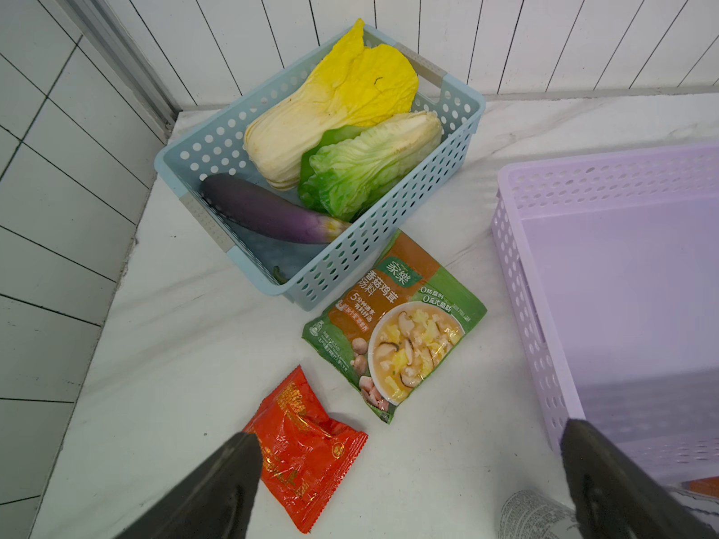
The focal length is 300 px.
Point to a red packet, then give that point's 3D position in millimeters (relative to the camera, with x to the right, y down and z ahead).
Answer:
(306, 447), at (-44, 144, 267)

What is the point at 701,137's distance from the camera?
1.160 ft

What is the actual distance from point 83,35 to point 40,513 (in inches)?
18.19

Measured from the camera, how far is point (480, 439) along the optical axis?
0.265 meters

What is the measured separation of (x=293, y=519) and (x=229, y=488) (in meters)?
0.214

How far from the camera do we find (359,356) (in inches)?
11.57

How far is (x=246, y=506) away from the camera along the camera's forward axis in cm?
9.1

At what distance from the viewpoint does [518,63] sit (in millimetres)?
408

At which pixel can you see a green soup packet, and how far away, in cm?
[394,326], 30.4 cm

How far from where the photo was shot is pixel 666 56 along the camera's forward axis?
0.387 meters

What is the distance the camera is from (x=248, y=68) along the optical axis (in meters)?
0.447

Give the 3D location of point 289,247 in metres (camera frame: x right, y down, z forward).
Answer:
(-0.076, -0.023, 0.354)

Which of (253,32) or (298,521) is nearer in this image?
(298,521)

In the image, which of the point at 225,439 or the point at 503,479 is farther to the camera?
the point at 225,439

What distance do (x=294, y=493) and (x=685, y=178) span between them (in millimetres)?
493

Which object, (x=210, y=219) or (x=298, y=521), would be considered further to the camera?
(x=210, y=219)

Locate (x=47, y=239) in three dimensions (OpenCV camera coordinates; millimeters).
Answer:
(-312, -29, 346)

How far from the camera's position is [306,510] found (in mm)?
253

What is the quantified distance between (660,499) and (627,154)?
1.078 feet
